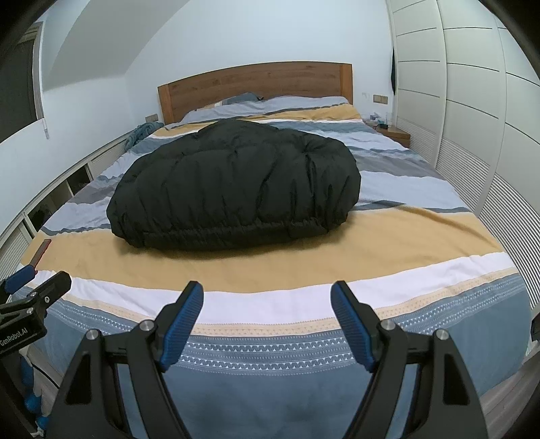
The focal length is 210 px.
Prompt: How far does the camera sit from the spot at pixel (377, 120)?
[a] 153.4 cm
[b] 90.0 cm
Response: a

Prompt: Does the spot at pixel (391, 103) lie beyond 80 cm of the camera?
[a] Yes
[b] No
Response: a

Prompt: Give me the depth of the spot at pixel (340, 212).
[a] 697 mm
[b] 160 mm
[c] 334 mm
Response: c

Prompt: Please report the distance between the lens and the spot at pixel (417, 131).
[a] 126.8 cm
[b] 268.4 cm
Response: a

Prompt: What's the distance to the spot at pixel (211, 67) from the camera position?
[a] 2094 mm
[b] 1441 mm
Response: b

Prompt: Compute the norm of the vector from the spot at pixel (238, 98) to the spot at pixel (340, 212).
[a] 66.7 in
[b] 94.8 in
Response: a

